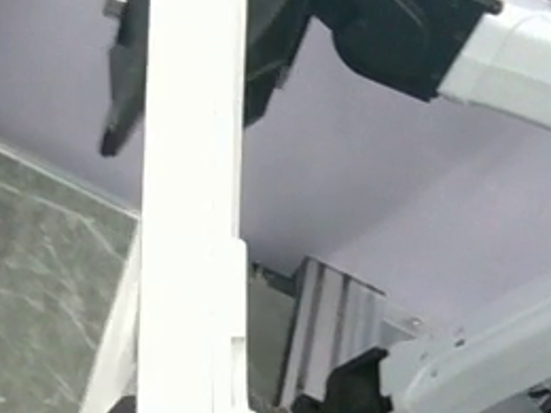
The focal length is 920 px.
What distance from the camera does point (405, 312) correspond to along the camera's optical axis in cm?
97.1

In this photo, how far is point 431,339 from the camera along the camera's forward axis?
0.63m

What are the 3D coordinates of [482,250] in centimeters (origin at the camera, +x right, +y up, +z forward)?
(20.7, -4.7, 92.7)

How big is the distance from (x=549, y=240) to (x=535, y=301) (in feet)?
1.10

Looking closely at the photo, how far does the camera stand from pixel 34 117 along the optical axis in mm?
903

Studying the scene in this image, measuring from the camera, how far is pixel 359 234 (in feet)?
3.08

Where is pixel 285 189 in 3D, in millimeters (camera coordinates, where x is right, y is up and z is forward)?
(9, 14, 916)

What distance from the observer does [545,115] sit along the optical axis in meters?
0.47

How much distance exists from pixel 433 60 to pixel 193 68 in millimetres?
335

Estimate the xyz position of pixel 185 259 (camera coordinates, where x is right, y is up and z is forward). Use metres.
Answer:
(-0.011, -0.007, 0.116)

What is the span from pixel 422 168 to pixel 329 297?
0.16 metres

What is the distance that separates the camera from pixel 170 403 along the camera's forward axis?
11.0 cm

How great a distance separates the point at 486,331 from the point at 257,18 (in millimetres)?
344

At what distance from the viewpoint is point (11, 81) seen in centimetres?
88.0

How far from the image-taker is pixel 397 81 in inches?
17.77

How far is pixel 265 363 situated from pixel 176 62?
721 millimetres

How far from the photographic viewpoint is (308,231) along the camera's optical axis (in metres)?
0.94
